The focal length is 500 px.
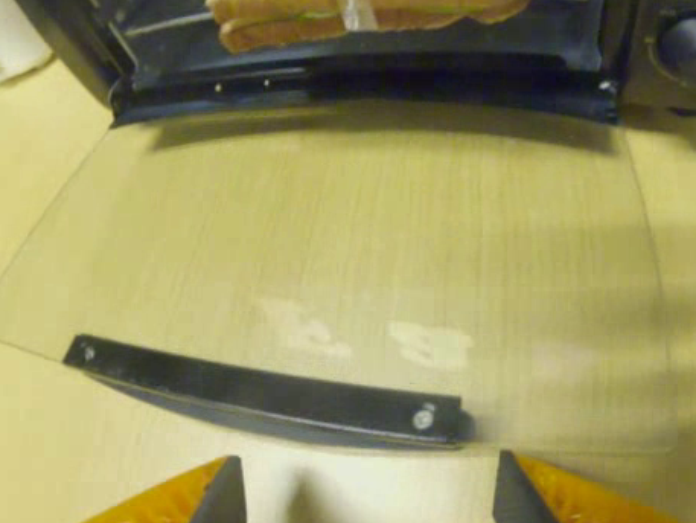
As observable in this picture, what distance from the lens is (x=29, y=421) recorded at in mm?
212

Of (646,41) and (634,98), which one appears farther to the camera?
(634,98)

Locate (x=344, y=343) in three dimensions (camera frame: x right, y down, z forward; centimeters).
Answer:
(-0.1, 3.7, 19.5)

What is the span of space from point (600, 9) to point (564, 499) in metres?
0.197

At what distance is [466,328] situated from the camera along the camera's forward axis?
7.30 inches

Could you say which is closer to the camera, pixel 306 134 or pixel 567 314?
pixel 567 314

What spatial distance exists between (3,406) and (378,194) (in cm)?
24.4

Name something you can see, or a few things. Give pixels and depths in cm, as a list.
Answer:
- door handle (271, 397): 17.0 cm

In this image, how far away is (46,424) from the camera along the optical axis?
20.9 cm

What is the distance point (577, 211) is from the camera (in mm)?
197

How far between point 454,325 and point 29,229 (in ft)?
0.902

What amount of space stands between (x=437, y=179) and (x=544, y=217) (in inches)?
2.07

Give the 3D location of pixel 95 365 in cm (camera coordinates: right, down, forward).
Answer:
(-11.2, 5.2, 19.7)

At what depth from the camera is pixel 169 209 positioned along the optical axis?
254 mm

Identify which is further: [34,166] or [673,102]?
[34,166]

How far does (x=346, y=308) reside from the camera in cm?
20.3

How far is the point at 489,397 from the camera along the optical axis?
17.0 cm

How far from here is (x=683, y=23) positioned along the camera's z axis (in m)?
0.134
